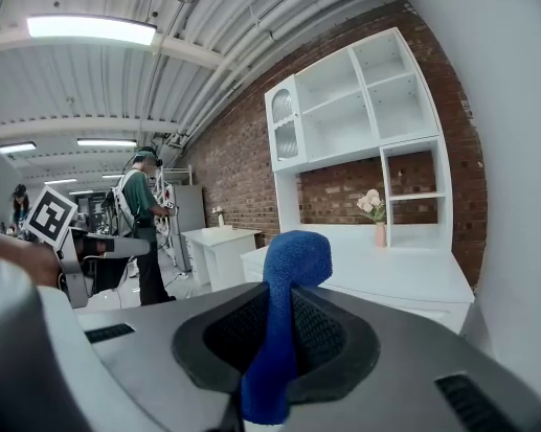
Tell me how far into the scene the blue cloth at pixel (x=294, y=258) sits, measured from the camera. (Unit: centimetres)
About 10.9 cm
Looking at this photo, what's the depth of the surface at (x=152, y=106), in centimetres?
About 210.8 cm
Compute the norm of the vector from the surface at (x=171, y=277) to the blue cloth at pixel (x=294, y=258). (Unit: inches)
About 118.0 in
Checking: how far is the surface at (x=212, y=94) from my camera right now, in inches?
About 78.6 in
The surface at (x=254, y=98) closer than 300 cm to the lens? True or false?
True
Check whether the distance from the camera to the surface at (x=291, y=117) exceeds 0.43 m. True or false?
True
